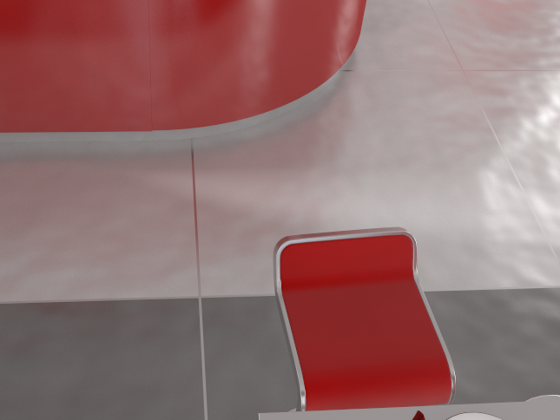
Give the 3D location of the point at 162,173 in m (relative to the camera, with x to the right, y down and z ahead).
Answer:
(-0.53, -0.16, 3.45)

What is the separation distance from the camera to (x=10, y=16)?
3.00 metres

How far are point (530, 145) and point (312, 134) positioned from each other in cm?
107

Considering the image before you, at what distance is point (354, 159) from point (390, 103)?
0.50m

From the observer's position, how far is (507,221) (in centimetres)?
343

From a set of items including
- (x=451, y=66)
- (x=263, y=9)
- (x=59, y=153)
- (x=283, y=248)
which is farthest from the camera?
(x=451, y=66)

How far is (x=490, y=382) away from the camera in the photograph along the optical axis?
2.84 meters

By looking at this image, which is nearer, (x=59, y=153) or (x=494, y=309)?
(x=494, y=309)

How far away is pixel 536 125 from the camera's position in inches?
155

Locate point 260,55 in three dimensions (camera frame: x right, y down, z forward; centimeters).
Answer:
(-9, -69, 341)

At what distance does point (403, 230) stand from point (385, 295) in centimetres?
18

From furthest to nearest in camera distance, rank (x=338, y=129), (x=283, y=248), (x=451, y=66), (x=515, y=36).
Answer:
(x=515, y=36) → (x=451, y=66) → (x=338, y=129) → (x=283, y=248)

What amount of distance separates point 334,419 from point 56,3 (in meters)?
2.14

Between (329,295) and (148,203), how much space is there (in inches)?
56.0

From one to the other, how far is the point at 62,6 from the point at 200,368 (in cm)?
151

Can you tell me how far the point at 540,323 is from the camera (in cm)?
305

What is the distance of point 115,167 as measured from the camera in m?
3.45

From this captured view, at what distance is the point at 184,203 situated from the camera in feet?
10.9

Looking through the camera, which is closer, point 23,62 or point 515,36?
point 23,62

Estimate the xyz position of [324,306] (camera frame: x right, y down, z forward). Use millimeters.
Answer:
(116, 256, 2069)

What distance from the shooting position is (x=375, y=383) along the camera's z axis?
1.94 meters

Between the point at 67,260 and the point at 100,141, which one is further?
the point at 100,141

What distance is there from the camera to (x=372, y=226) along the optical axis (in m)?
3.34
